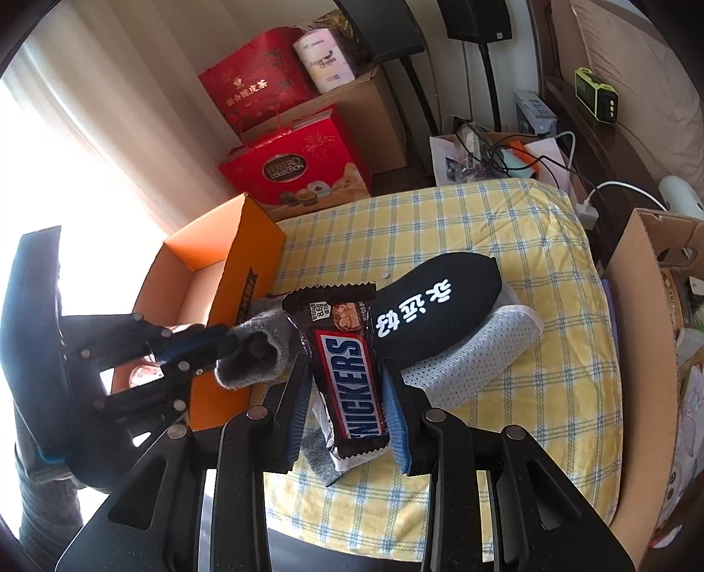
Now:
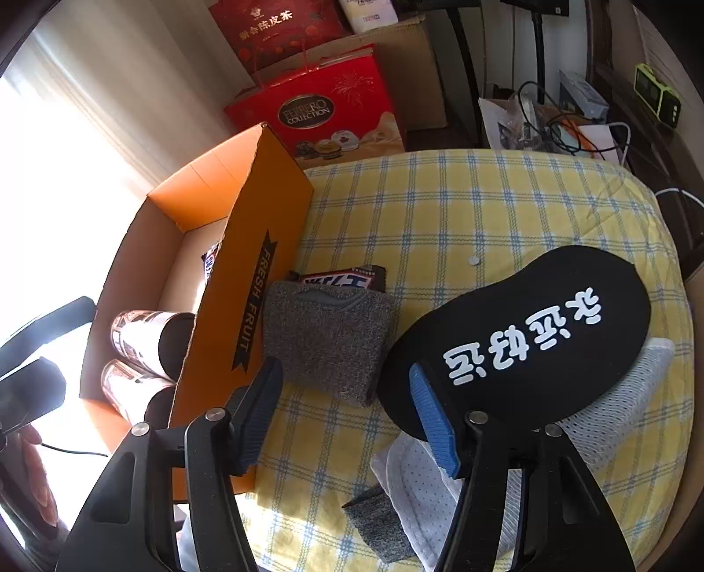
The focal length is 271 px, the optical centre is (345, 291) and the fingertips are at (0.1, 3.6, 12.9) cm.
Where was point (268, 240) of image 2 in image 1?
[251, 273]
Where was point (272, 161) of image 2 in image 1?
[253, 221]
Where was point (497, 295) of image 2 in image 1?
[385, 293]
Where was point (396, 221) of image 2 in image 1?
[337, 255]
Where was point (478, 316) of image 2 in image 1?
[371, 307]
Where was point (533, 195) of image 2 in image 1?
[437, 222]
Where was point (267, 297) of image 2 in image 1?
[252, 308]
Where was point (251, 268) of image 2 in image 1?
[240, 292]
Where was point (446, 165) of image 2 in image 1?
[375, 209]
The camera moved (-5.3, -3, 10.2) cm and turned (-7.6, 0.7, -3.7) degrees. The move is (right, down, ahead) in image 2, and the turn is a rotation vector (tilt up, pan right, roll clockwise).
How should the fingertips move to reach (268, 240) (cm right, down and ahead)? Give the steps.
Same point in image 1: (251, 273)
Lens distortion: too large to triangulate
Depth by eye: about 18.9 cm
Right of the camera: about -5.6 cm
Down from the camera: about -3.7 cm
From the fingertips = (right, down, depth) - fingertips = (-5.6, -3.7, 18.9) - (0.1, 3.6, 12.9) = (-5.7, -7.3, 6.0) cm
Between the fingers? no
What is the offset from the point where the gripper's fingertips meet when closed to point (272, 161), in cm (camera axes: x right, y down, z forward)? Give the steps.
Same point in image 1: (253, 221)
Lens distortion: too large to triangulate
Depth by eye: about 19.4 cm
Right of the camera: about -5.9 cm
Down from the camera: about -10.5 cm
From the fingertips = (right, down, depth) - fingertips = (-5.9, -10.5, 19.4) - (0.1, 3.6, 12.9) = (-6.0, -14.1, 6.5) cm
Between the fingers? no
